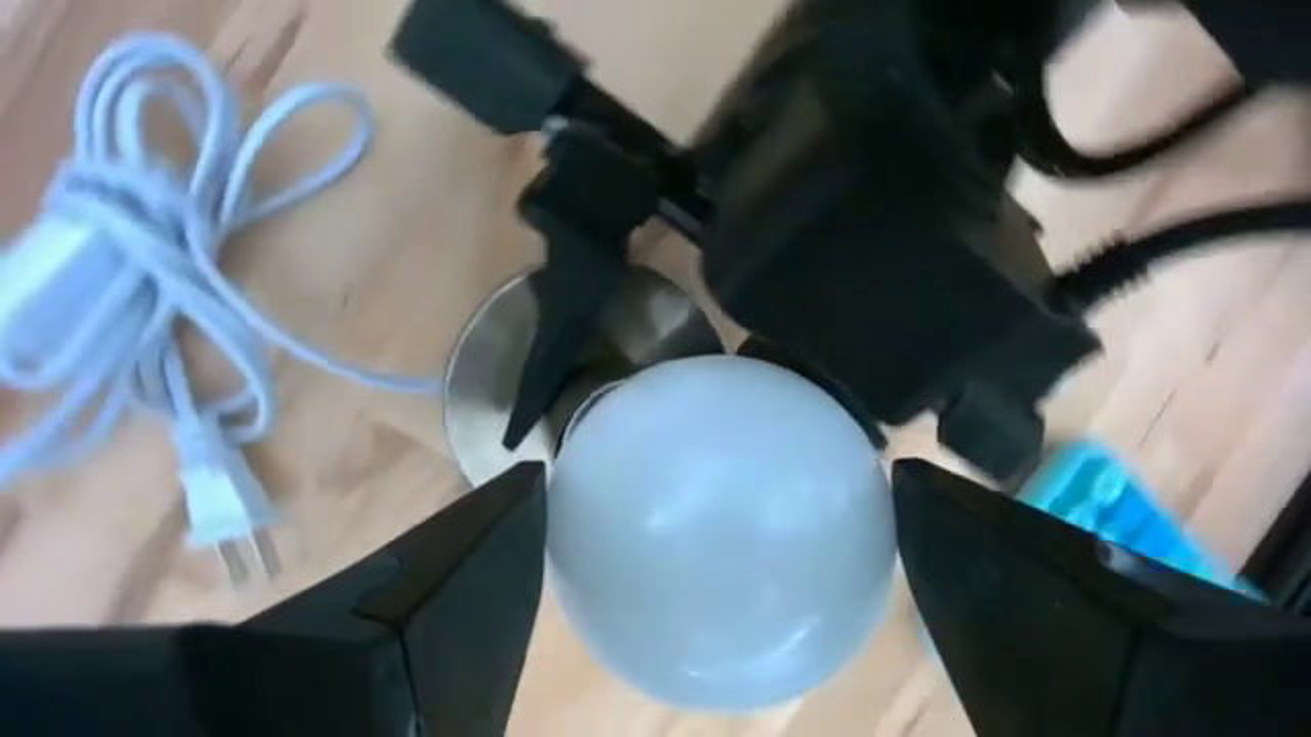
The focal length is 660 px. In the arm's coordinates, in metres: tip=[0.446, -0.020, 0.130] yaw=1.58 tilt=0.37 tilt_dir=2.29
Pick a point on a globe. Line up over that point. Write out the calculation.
Globe: at (715, 521)
Where the gripper would land: (724, 485)
Offset right in the image ≈ -0.008 m
Offset up in the image ≈ 0.000 m
Image right, in the arm's axes = (cos(yaw), sin(yaw)) = (cos(1.58), sin(1.58)) = (-0.009, 1.000)
Image up, in the arm's axes = (-sin(yaw), cos(yaw)) = (-1.000, -0.009)
Move = offset right * image right + offset up * image up = -0.008 * (-0.009, 1.000) + 0.000 * (-1.000, -0.009) = (0.000, -0.008) m
New position = tip + move = (0.446, -0.020) + (0.000, -0.008) = (0.446, -0.028) m
Distance to move = sqrt(0.000^2 + (-0.008)^2) = 0.008 m
Lined up already (within 0.02 m)? 0.008 < 0.02, so yes
